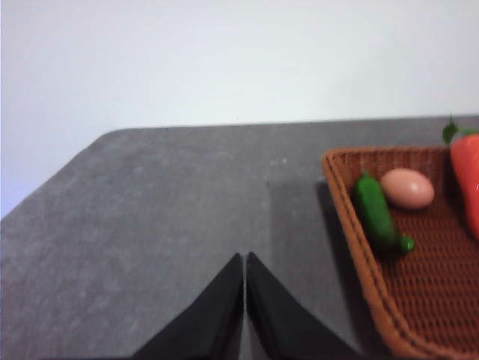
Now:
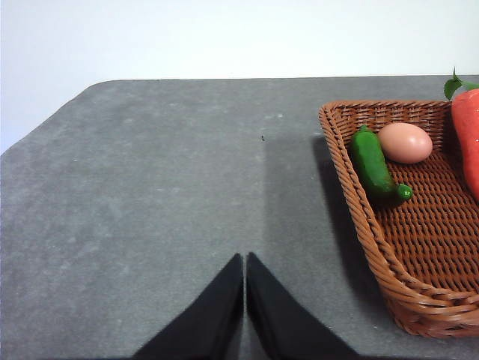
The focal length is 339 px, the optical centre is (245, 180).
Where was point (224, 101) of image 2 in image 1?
[230, 147]
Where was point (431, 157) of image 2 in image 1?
[434, 203]
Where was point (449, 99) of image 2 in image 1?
[448, 144]
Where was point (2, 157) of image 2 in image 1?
[17, 208]
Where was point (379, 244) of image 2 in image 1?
[384, 301]
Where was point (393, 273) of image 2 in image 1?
[398, 333]
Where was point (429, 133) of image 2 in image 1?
[430, 178]
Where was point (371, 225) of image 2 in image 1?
[376, 280]
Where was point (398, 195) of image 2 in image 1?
[401, 246]
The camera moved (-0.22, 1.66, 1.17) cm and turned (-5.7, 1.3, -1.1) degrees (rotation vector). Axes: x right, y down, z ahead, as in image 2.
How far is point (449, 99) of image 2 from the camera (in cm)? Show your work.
Match in image 1: (448, 144)
Lens distortion: small
Without the rotation = (448, 144) rotated by (5.7, -1.3, 1.1) degrees = (442, 114)
Shift in y = 114 − 99 = 15 px
Pixels from centre = 114 − 180 = -66 px
Depth = (focal length × move down − pixels from centre × move ahead) / shift = (339 × 1.66 − (-66) × 1.17) / 15 = (562.74 − (-77.22)) / 15 = 639.96 / 15 = 42.7 cm
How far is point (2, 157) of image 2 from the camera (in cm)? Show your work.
Match in image 1: (17, 208)
Lens distortion: small
Without the rotation = (17, 208) rotated by (5.7, -1.3, 1.1) degrees = (6, 170)
Shift in y = 170 − 157 = 13 px
Pixels from centre = 170 − 180 = -10 px
Depth = (focal length × move down − pixels from centre × move ahead) / shift = (339 × 1.66 − (-10) × 1.17) / 13 = (562.74 − (-11.7)) / 13 = 574.44 / 13 = 44.2 cm
